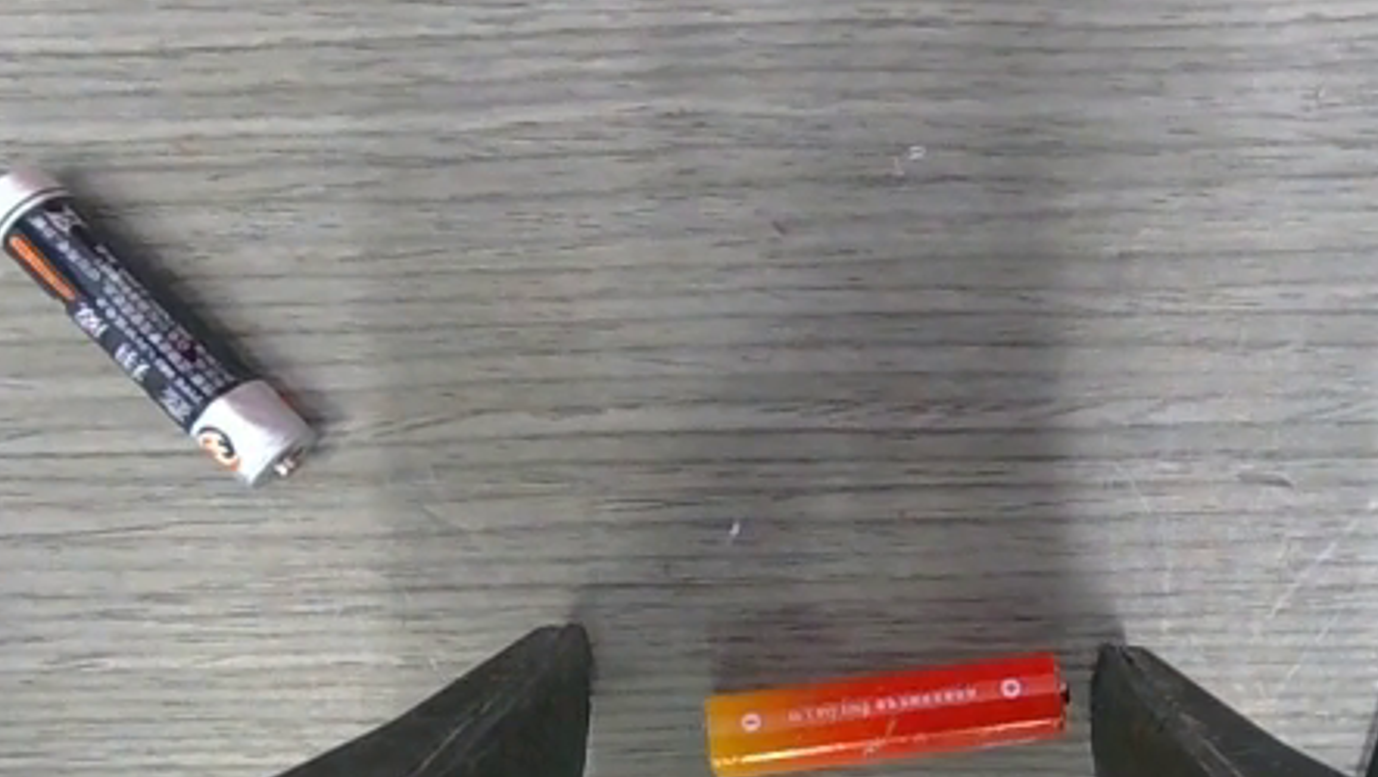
Question: How long is the red-orange battery at x=1011, y=700 please?
A: 0.042 meters
B: 0.020 meters
C: 0.185 meters
D: 0.088 meters
Answer: A: 0.042 meters

Question: Need depth of the grey battery at x=191, y=379 from the camera.
A: 0.136 meters
B: 0.211 meters
Answer: A: 0.136 meters

Question: I want to know how far the red-orange battery at x=1011, y=700 is from the camera.
A: 0.143 meters
B: 0.292 meters
C: 1.210 meters
D: 0.594 meters
Answer: A: 0.143 meters

